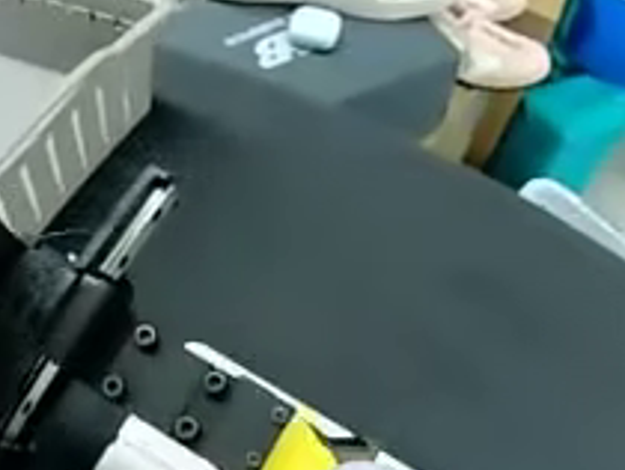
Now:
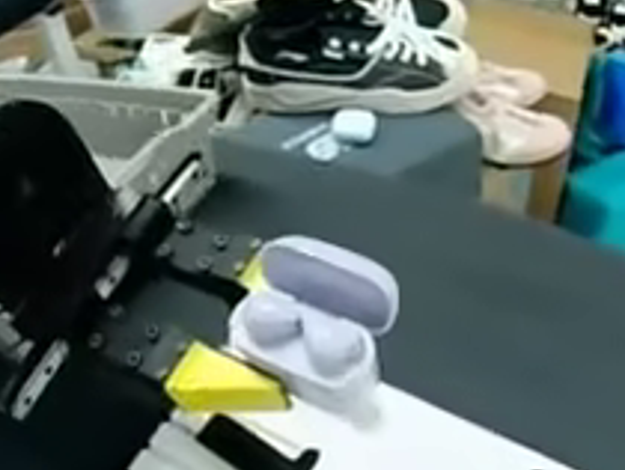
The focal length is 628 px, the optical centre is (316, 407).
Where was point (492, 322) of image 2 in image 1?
[498, 358]
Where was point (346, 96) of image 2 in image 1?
out of view
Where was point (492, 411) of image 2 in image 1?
out of view
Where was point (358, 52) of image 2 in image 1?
out of view
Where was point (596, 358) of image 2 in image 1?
[608, 415]
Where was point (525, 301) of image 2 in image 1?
[535, 331]
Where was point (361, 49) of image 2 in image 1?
out of view
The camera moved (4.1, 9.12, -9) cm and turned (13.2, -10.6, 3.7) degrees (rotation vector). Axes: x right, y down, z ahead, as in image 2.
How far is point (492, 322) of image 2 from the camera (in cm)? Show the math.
Same point in image 1: (498, 358)
Lens distortion: small
Without the rotation = (498, 358) rotated by (-13.2, 10.6, -3.7) degrees = (636, 489)
Disparity in y = 489 - 322 = 167 px
Pixels from centre = 489 - 407 = 82 px
Depth = (focal length × move down - pixels from centre × move ahead) / disparity = (628 × 9.12 - 82 × (-9)) / 167 = (5727.36 - (-738)) / 167 = 6465.36 / 167 = 38.7 cm
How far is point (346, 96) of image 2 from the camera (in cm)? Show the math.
Same point in image 1: out of view, so can't triangulate
Depth ≈ 69.4 cm
